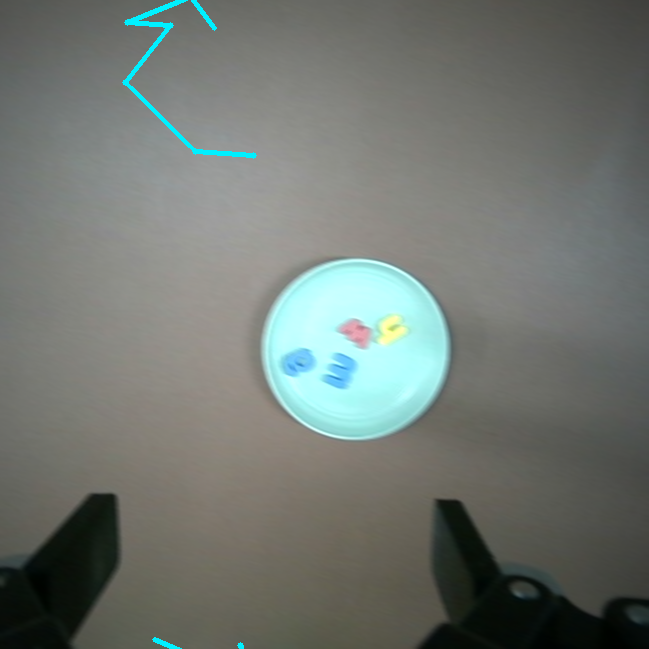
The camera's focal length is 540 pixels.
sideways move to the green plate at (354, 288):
58 mm to the right
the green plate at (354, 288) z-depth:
588 mm
